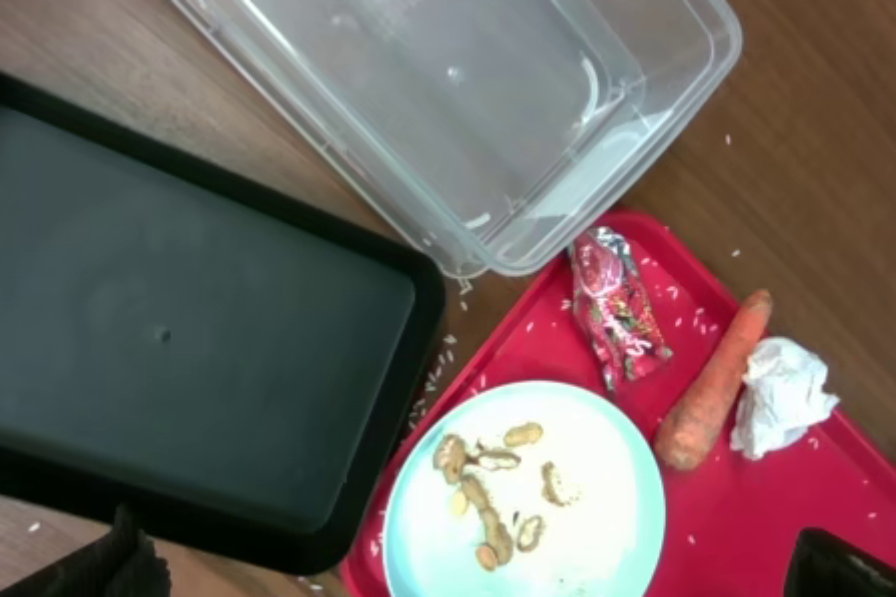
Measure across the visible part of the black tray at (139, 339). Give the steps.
Physical size ~ 19.4 cm
Edge pixels: (48, 505), (187, 157)
Size in pixels = sqrt((187 - 48)**2 + (505 - 157)**2) = 375 px
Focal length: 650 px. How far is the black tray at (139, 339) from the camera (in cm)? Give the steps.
Depth = focal length * physical size / size in pixels = 650 * 19.4 / 375 = 33.6 cm
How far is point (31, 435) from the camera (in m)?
0.337
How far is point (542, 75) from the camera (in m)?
0.407
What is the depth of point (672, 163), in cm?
43.9
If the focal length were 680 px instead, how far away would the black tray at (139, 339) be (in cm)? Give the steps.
Depth = focal length * physical size / size in pixels = 680 * 19.4 / 375 = 35.2 cm
